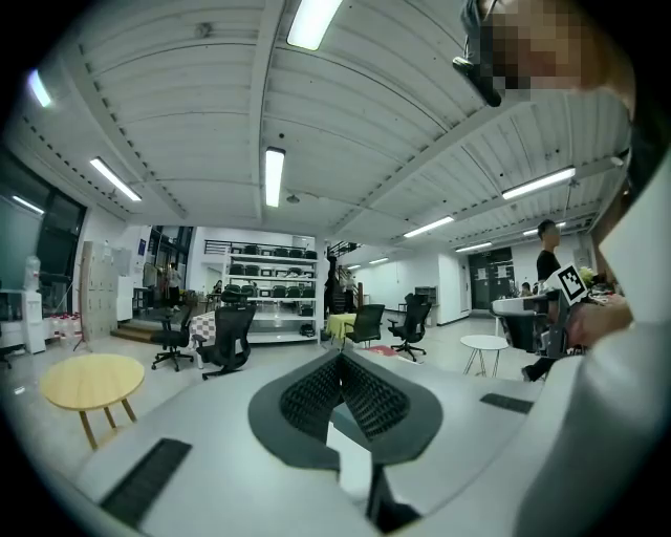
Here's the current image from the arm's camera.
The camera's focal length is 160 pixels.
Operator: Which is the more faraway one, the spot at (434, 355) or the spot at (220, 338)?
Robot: Probably the spot at (434, 355).
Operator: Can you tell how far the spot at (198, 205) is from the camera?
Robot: That's 2.60 metres.
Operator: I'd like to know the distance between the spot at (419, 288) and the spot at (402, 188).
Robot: Best guess: 3.89 metres.
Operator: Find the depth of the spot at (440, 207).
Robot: Around 2.88 metres.
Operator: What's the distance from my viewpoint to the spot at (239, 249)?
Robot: Its depth is about 3.01 metres.
